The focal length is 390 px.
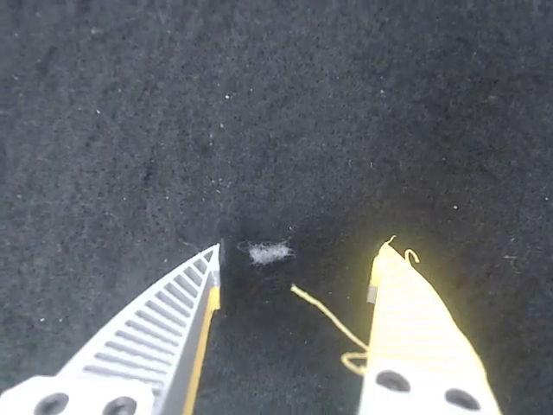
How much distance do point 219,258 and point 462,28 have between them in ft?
0.366

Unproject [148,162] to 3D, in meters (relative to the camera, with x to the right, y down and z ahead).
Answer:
(-0.038, -0.013, 0.127)

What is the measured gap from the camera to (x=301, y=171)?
0.132 metres

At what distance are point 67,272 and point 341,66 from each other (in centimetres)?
11.2

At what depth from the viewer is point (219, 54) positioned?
12.6cm

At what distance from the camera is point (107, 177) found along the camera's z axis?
12.6 cm

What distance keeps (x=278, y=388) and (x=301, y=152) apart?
8.2 cm

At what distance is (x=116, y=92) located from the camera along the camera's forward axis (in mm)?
124

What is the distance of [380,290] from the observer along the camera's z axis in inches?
4.24

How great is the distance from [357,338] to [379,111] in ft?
0.258

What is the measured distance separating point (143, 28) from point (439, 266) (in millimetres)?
127

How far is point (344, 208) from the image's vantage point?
134 mm

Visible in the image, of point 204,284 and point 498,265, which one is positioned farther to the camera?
point 498,265

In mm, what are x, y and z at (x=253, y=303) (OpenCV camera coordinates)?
(-4, 34, 135)

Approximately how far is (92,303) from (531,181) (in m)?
0.157

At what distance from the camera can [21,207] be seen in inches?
4.92

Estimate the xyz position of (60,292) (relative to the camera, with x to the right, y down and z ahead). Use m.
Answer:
(-0.067, 0.029, 0.129)

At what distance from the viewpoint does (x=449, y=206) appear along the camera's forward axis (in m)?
0.138

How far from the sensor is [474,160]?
13.7cm
